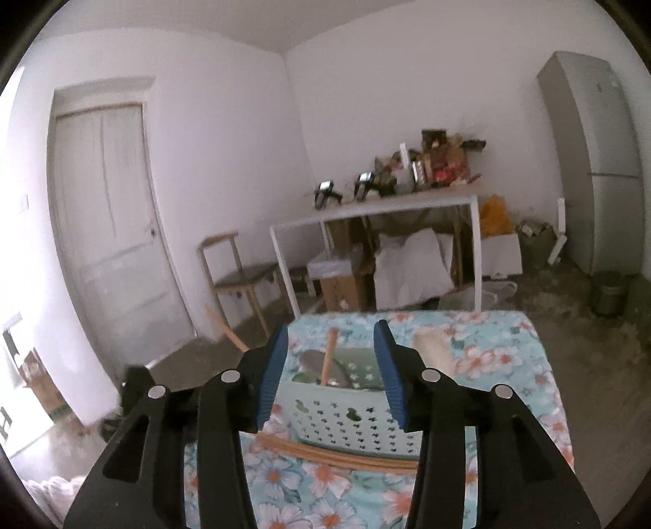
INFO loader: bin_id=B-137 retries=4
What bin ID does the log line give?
B-137
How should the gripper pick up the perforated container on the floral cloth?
Grip it gently by its rim and keep it level so the things inside don't spill.
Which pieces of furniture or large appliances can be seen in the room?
A chair, tables and a fridge
Between the pale green perforated basket at (346,420) and the surface at (143,273), how far is it? Measure in centimetres.
185
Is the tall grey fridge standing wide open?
No, it's closed.
Less than 60 centimeters from the camera: is that where the surface at (503,378) is?
yes
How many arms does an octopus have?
An octopus has eight arms.
